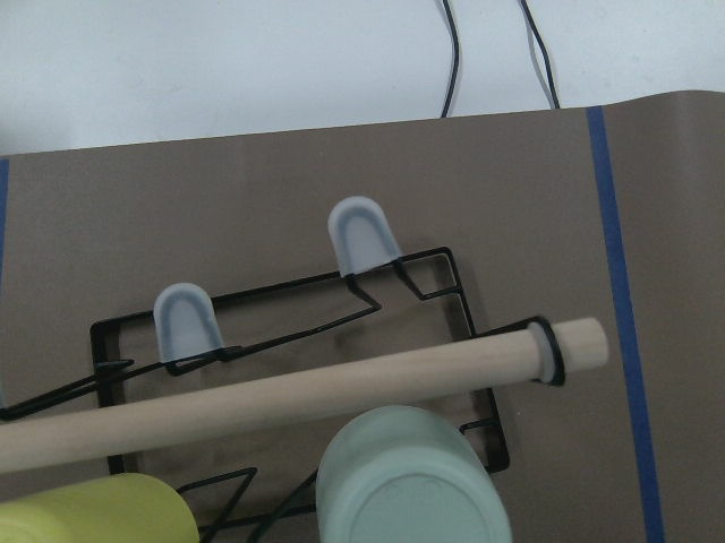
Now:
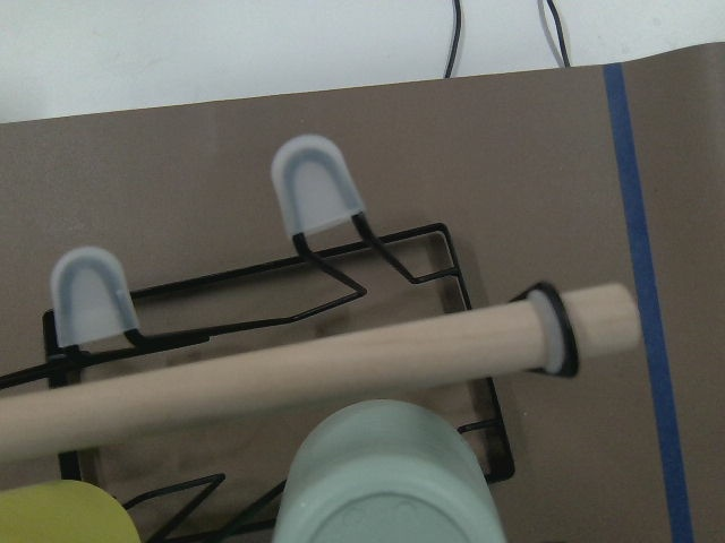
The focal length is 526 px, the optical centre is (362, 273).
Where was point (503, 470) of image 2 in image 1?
[499, 462]
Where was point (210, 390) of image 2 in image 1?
[296, 396]
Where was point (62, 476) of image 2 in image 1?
[110, 471]
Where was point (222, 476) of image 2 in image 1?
[255, 470]
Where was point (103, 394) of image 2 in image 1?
[214, 399]
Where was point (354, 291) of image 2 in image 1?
[370, 306]
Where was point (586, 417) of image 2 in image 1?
[571, 416]
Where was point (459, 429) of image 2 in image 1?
[461, 427]
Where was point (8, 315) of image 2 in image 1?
[55, 326]
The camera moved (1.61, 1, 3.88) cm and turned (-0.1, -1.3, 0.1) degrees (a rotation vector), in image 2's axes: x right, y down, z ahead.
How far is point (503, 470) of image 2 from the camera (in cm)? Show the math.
Same point in image 1: (499, 462)
Lens distortion: small
Corrected for the turn = (499, 462) rotated by (0.1, 1.3, -0.1) degrees = (512, 462)
Shift in x = 512 - 503 = 9 px, too small to triangulate
Estimated depth ≈ 26.6 cm
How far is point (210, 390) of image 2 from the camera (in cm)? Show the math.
Same point in image 1: (296, 396)
Lens distortion: small
Corrected for the turn = (296, 396) rotated by (0.1, 1.3, -0.1) degrees = (308, 395)
Shift in x = 308 - 210 = 98 px
Pixels from centre = 308 - 362 = -54 px
Depth = (focal length × move right - pixels from centre × move ahead) / shift = (526 × 1.61 - (-54) × 3.88) / 98 = (846.86 - (-209.52)) / 98 = 1056.38 / 98 = 10.8 cm
